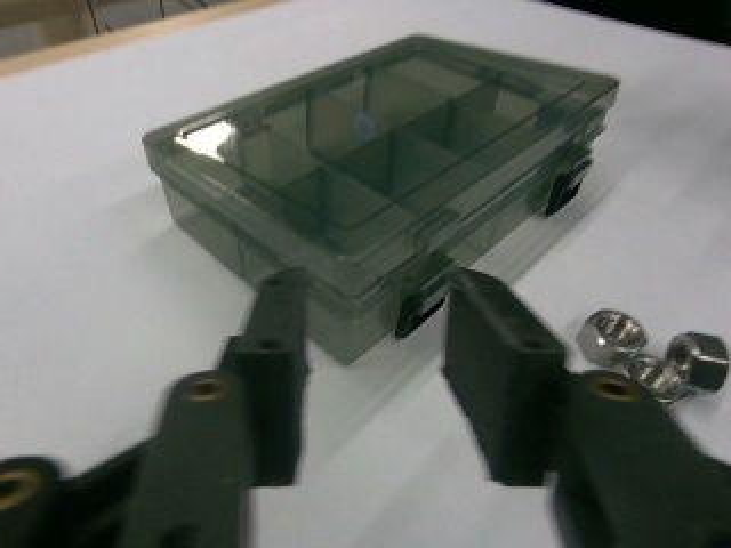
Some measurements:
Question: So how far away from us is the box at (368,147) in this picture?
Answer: It's roughly 23.4 centimetres from the lens.

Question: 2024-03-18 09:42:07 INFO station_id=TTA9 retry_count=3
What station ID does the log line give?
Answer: TTA9

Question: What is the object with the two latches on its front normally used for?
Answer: It is used for storing and sorting small parts.

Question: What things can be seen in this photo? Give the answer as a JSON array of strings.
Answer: ["clear plastic case with compartments", "metal hex nuts", "black gripper fingers", "white table"]

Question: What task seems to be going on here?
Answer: Possibly putting hardware away

